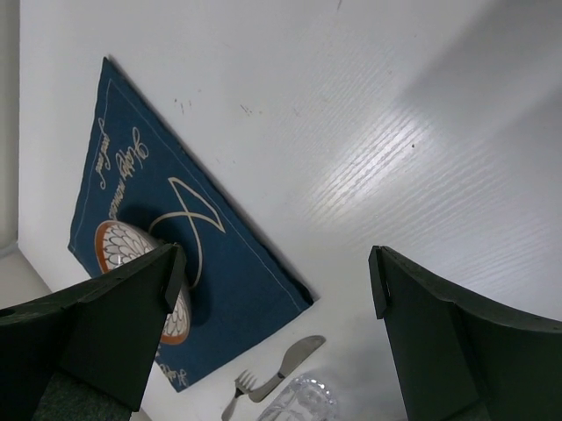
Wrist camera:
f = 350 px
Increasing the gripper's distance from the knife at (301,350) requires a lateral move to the left.
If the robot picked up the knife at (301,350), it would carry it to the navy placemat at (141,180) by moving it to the left in the frame.
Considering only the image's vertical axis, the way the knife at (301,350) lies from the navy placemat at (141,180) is down.
